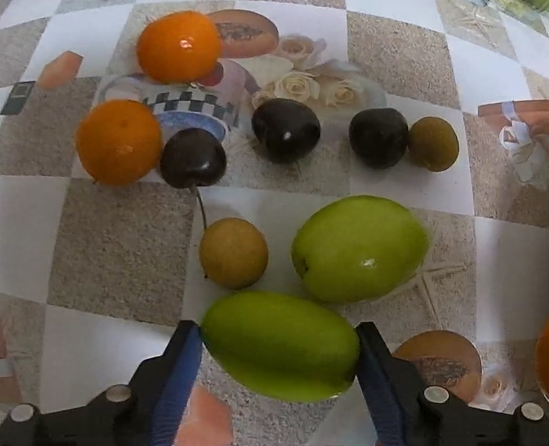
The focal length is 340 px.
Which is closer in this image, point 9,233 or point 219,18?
point 9,233

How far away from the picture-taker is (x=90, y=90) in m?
0.16

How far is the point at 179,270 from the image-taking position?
13.7 centimetres

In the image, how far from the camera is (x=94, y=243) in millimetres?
137

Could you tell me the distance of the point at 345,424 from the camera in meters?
0.12

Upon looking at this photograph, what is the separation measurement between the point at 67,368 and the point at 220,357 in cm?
7.8

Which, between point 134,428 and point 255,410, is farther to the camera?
point 255,410

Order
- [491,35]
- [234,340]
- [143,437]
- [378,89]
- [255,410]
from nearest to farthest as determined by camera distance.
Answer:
[143,437], [234,340], [255,410], [378,89], [491,35]

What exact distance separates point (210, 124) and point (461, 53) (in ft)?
0.54

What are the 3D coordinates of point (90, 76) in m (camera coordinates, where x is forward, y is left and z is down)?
(0.160, 0.103, -0.084)

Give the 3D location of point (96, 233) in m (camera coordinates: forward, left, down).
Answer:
(0.139, 0.079, 0.004)

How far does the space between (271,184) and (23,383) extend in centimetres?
15.3

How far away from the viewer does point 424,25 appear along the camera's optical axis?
179 mm

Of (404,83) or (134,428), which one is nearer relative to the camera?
(134,428)

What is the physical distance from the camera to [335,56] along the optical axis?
0.17 m

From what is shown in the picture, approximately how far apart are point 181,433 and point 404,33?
0.24 meters

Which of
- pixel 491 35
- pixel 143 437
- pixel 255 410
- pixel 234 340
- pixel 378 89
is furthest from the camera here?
pixel 491 35

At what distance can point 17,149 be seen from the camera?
147 millimetres

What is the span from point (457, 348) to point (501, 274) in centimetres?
4.5

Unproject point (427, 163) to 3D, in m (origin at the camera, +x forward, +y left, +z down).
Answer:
(0.142, -0.068, -0.027)

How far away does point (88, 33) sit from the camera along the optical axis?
0.17 meters

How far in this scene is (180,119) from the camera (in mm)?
155

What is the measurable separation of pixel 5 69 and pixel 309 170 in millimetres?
213
